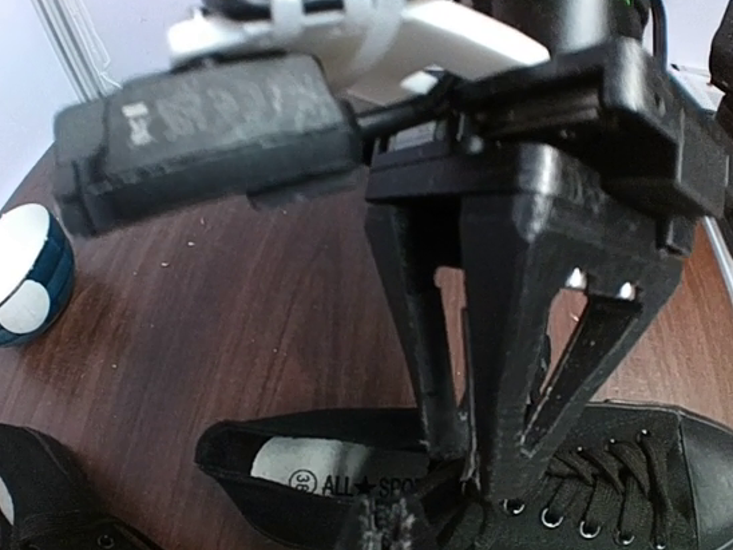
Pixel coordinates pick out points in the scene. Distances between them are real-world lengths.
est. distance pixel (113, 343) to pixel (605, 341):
11 inches
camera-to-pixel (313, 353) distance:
10 inches
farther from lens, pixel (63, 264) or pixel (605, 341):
Pixel (63, 264)
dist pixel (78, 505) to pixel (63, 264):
7 inches
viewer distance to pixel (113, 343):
11 inches
